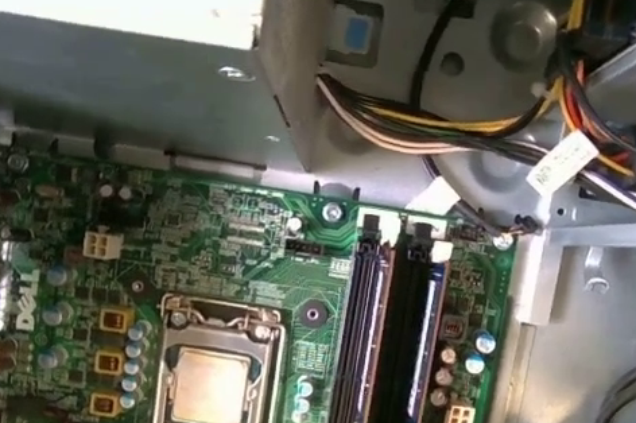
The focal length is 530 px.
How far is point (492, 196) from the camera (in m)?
0.23
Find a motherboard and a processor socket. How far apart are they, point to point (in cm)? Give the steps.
Motherboard: pixel (175, 341), depth ≈ 22.3 cm
Processor socket: pixel (223, 346), depth ≈ 22.3 cm
Gap in the image plane ≈ 2.0 cm
Depth gap = 22.3 − 22.3 = 0.0 cm
Straight-line distance = √(gap in the image plane² + depth gap²) = √(2.0² + 0.0²) = 2.0 cm
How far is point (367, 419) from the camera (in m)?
0.21
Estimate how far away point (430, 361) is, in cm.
20.4
